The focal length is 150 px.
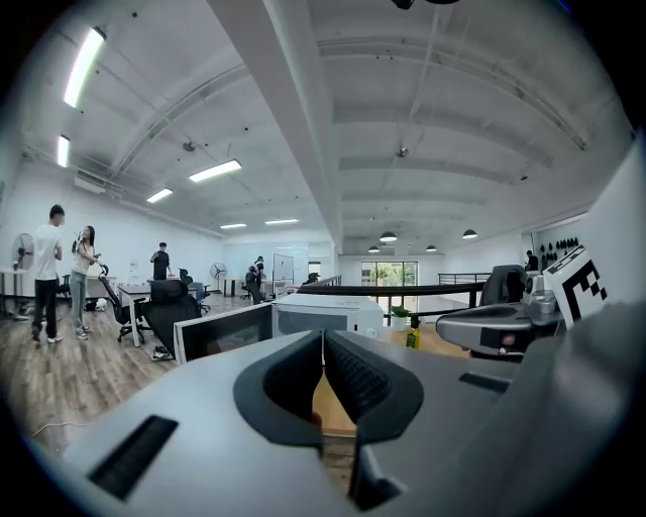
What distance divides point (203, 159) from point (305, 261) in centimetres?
516.0

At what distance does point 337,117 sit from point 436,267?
8006 millimetres

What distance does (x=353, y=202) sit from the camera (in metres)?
5.558

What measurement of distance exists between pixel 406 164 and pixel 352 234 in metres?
4.020

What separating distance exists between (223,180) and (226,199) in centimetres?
143.2

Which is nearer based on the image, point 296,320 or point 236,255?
point 296,320

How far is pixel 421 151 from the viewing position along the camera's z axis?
294.7cm

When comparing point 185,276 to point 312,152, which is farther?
point 185,276

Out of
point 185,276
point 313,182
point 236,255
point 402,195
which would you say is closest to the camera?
point 313,182

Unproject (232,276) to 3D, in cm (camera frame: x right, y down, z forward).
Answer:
(-431.8, 88.7, 670.7)

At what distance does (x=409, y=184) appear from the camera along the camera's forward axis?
14.257 feet

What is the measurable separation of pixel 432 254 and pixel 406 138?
636.5cm

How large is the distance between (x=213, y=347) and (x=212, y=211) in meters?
7.869

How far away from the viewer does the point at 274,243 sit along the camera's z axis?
6891 mm

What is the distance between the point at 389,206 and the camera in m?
5.751

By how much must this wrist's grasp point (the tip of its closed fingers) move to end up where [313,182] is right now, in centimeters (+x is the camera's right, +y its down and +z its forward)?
(-12.1, -101.2, 170.3)

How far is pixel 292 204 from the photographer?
6059 millimetres

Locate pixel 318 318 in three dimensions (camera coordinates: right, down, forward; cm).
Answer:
(-1.6, 25.3, 60.7)

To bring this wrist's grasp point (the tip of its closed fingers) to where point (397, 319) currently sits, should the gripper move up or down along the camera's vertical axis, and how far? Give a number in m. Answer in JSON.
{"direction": "down", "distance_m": 0.411}

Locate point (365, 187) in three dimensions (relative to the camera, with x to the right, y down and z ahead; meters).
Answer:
(1.467, -2.381, 4.769)

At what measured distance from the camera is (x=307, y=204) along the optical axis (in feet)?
19.923

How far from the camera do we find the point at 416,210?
5901mm

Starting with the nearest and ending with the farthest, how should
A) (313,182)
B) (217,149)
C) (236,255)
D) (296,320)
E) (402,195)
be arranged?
1. (296,320)
2. (313,182)
3. (217,149)
4. (402,195)
5. (236,255)

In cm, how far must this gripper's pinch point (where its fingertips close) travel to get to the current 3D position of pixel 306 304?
53.8

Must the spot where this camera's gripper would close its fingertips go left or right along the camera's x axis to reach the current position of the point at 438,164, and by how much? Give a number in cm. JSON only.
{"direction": "right", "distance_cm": 321.6}

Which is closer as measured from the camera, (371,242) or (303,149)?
(303,149)

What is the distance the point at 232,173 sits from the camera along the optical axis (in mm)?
3718
